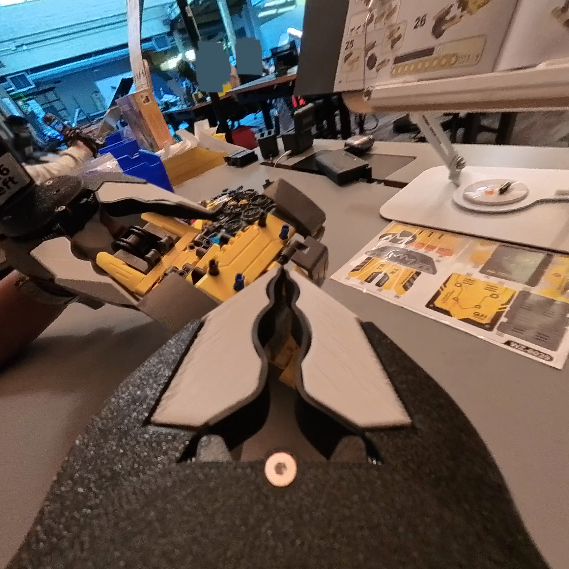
Please tell me whether the open instruction booklet at (418, 32) or the spot at (22, 3) is farther from the camera. Answer: the spot at (22, 3)
Tell me the distance from the camera to the smooth grey tabletop at (489, 428). Measure in inches. Answer: 6.2 inches
Any idea how far the yellow tray at (194, 163) is from the spot at (12, 6), in inches? Answer: 261.7 inches
which of the yellow tray at (194, 163) and the white metal book stand at (471, 204) does the camera see from farther away Answer: the yellow tray
Are the camera and the spot at (401, 166) more than 40 inches apart? (yes/no) Answer: no
